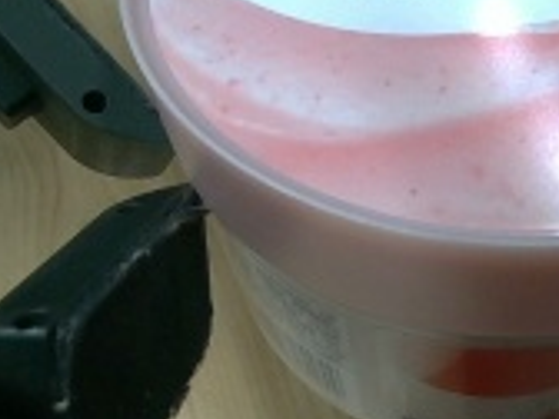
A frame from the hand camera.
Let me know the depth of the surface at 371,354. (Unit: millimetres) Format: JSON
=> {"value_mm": 94}
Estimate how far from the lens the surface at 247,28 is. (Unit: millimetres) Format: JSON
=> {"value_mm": 75}
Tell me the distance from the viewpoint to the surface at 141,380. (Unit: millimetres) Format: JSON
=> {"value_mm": 76}
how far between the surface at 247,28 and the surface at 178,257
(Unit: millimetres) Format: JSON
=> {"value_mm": 27}
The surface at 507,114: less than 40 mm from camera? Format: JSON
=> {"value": false}
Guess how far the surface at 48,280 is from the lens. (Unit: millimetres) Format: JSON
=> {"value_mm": 73}
